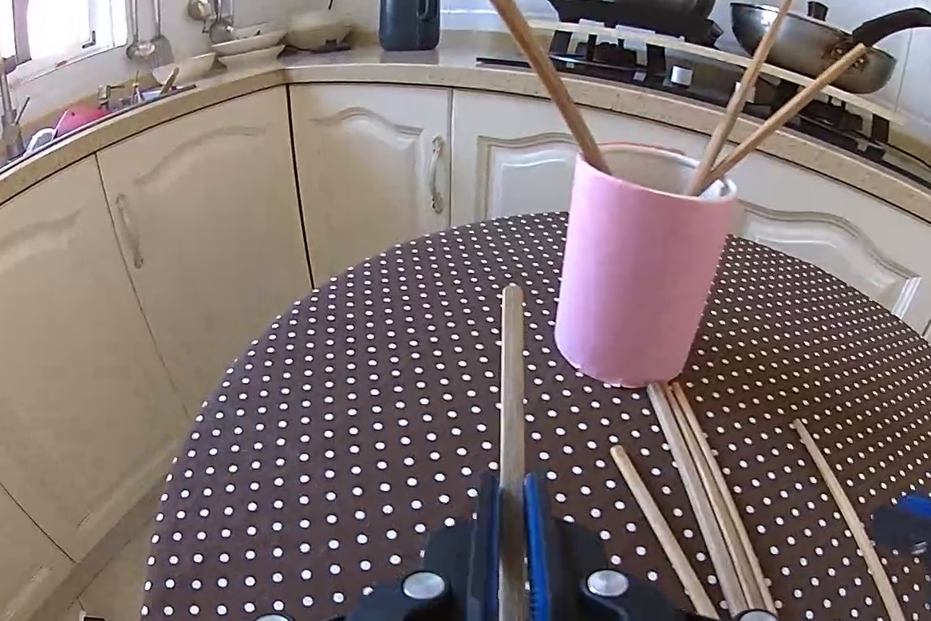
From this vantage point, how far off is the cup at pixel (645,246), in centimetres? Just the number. 20.8
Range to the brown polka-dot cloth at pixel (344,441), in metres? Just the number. 0.219
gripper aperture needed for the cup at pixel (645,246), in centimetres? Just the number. 7.6
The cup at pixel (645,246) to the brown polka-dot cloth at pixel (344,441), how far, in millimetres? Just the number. 164
